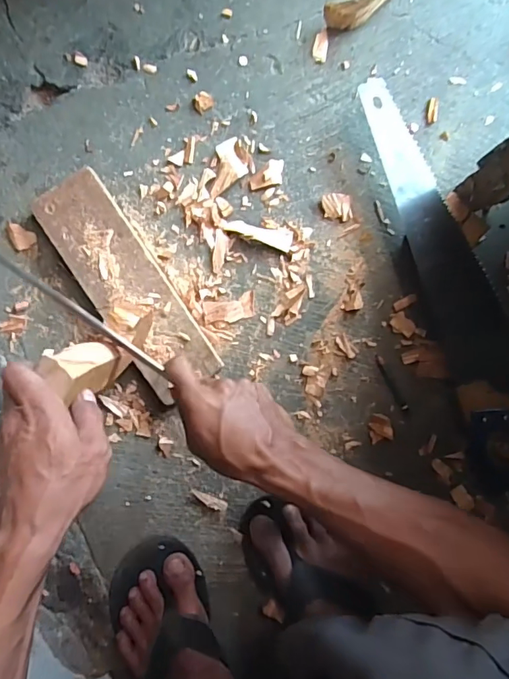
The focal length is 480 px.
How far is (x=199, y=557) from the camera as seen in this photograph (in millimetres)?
566

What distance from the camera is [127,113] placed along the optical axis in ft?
1.86

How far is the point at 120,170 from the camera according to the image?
564 millimetres

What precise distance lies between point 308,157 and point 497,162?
20.3cm

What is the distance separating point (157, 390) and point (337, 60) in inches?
17.30

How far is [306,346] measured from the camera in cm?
56.9

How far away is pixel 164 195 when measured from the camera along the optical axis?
0.56 metres

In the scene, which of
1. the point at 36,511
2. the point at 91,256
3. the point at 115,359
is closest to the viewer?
the point at 36,511

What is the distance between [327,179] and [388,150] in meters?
0.07

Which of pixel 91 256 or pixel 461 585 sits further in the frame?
pixel 91 256

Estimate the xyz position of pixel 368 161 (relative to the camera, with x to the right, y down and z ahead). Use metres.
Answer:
(0.134, -0.210, 0.571)

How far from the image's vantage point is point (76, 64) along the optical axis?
0.56m

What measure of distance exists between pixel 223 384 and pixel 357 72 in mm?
410

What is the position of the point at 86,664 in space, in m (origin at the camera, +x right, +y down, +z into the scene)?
(-0.195, 0.375, 0.558)

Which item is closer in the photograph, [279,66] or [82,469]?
[82,469]

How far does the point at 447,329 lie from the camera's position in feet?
1.83

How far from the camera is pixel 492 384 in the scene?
539 millimetres

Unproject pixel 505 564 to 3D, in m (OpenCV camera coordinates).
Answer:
(0.177, 0.159, 0.340)

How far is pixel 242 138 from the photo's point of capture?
22.27 inches

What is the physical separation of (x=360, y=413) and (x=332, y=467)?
0.599 feet

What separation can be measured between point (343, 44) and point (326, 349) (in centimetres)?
36.0

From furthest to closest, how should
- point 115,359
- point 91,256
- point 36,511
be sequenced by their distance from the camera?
point 91,256
point 115,359
point 36,511

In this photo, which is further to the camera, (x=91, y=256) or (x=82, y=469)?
(x=91, y=256)
